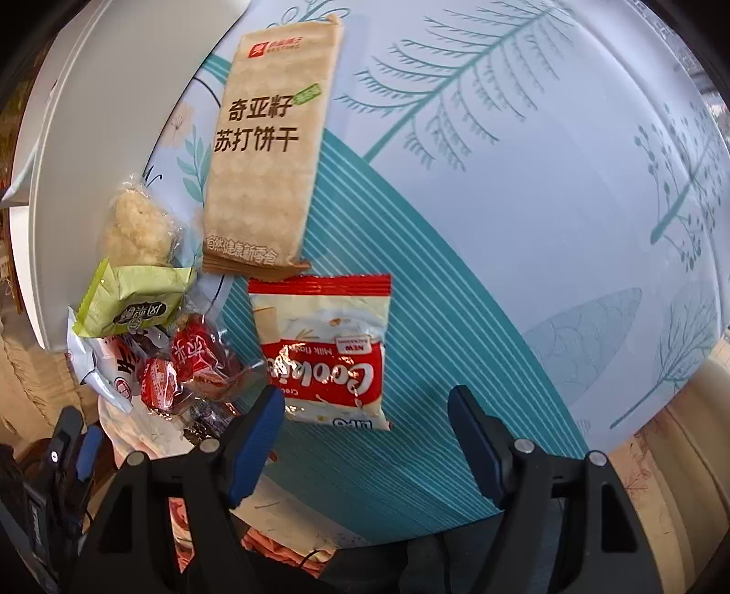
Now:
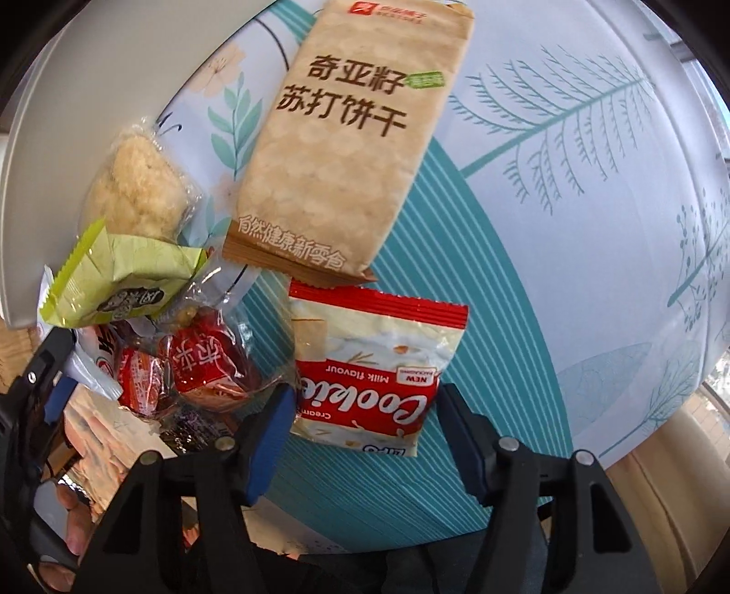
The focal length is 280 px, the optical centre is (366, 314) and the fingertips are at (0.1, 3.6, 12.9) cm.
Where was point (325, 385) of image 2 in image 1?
[285, 363]
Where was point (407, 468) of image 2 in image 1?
[391, 445]
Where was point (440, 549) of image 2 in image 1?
[455, 537]
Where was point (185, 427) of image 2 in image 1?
[202, 423]
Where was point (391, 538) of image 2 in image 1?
[407, 527]
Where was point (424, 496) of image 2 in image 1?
[423, 478]
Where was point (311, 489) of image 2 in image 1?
[316, 475]
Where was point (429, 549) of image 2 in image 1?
[445, 538]
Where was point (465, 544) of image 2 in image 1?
[478, 530]
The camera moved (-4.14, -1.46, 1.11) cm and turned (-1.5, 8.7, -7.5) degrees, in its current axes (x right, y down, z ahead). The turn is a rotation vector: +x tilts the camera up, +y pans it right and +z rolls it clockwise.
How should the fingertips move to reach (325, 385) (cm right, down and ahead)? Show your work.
Same point in image 1: (285, 363)
Lens distortion: small
With the camera's turn undone = (285, 363) rotated by (1.5, -8.7, 7.5) degrees = (231, 344)
Shift in x = 231 - 325 = -94 px
Pixels from centre = 231 - 366 = -135 px
Depth = (focal length × move right - pixels from centre × move ahead) / shift = (280 × (-4.14) - (-135) × 1.11) / (-94) = (-1159.2 - (-149.85)) / (-94) = -1009.35 / (-94) = 10.7 cm
Right of the camera = (x - centre x) × depth / focal length = (325 - 366) × 10.7 / 280 = -1.6 cm
Down from the camera = (y - centre y) × depth / focal length = (385 - 314) × 10.7 / 280 = 2.7 cm
From the fingertips = (right, down, depth) - fingertips = (-1.6, 2.7, 10.7) - (0.1, 3.6, 12.9) = (-1.7, -0.9, -2.2) cm
Between the fingers? maybe
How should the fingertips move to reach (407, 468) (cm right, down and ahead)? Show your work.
Same point in image 1: (391, 445)
Lens distortion: noticeable, but triangulation still works here
With the camera's turn undone = (391, 445) rotated by (1.5, -8.7, 7.5) degrees = (332, 436)
Shift in x = 332 - 407 = -75 px
Pixels from centre = 332 - 366 = -34 px
Depth = (focal length × move right - pixels from centre × move ahead) / shift = (280 × (-4.14) - (-34) × 1.11) / (-75) = (-1159.2 - (-37.74)) / (-75) = -1121.46 / (-75) = 15.0 cm
Right of the camera ≈ 2.5 cm
Down from the camera ≈ 9.4 cm
From the fingertips = (right, down, depth) - fingertips = (2.5, 9.4, 15.0) - (0.1, 3.6, 12.9) = (2.4, 5.8, 2.1) cm
Between the fingers? no
